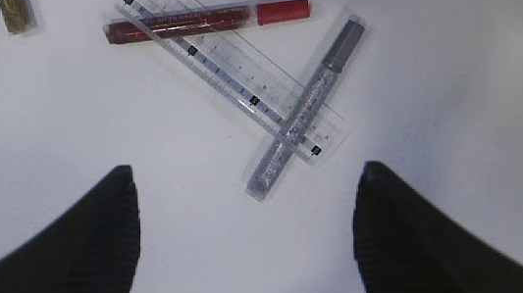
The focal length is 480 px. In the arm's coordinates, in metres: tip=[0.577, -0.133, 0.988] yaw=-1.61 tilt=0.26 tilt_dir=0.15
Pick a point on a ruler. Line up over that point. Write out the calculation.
Ruler: pixel (245, 77)
Going straight down, the gripper lands at: (253, 67)
Offset right in the picture ≈ -0.005 m
Offset up in the picture ≈ -0.006 m
Picture right, in the arm's axes = (cos(yaw), sin(yaw)) = (cos(-1.61), sin(-1.61)) = (-0.039, -0.999)
Picture up, in the arm's axes = (-sin(yaw), cos(yaw)) = (0.999, -0.039)
Move = offset right * picture right + offset up * picture up = -0.005 * (-0.039, -0.999) + (-0.006) * (0.999, -0.039) = (-0.006, 0.005) m
Goal = tip + move = (0.577, -0.133) + (-0.006, 0.005) = (0.571, -0.128) m
Length of the move = sqrt((-0.006)^2 + 0.005^2) = 0.008 m
Lined up before the move (within 0.02 m)? 0.008 < 0.02, so yes
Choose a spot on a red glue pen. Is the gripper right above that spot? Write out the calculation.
Red glue pen: pixel (233, 17)
Going straight down, the gripper lands at: (253, 67)
Offset right in the picture ≈ -0.013 m
Offset up in the picture ≈ 0.032 m
Picture right, in the arm's axes = (cos(yaw), sin(yaw)) = (cos(-1.61), sin(-1.61)) = (-0.039, -0.999)
Picture up, in the arm's axes = (-sin(yaw), cos(yaw)) = (0.999, -0.039)
Move = offset right * picture right + offset up * picture up = -0.013 * (-0.039, -0.999) + 0.032 * (0.999, -0.039) = (0.032, 0.012) m
Goal = tip + move = (0.577, -0.133) + (0.032, 0.012) = (0.609, -0.121) m
Length of the move = sqrt(0.032^2 + 0.012^2) = 0.034 m
Lined up (within 0.02 m)? 0.034 >= 0.02, so no
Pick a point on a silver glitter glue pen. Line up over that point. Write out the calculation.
Silver glitter glue pen: pixel (272, 164)
Going straight down, the gripper lands at: (253, 67)
Offset right in the picture ≈ 0.012 m
Offset up in the picture ≈ -0.062 m
Picture right, in the arm's axes = (cos(yaw), sin(yaw)) = (cos(-1.61), sin(-1.61)) = (-0.039, -0.999)
Picture up, in the arm's axes = (-sin(yaw), cos(yaw)) = (0.999, -0.039)
Move = offset right * picture right + offset up * picture up = 0.012 * (-0.039, -0.999) + (-0.062) * (0.999, -0.039) = (-0.062, -0.010) m
Goal = tip + move = (0.577, -0.133) + (-0.062, -0.010) = (0.515, -0.143) m
Length of the move = sqrt((-0.062)^2 + (-0.010)^2) = 0.063 m
Lined up before the move (within 0.02 m)? 0.063 >= 0.02, so no
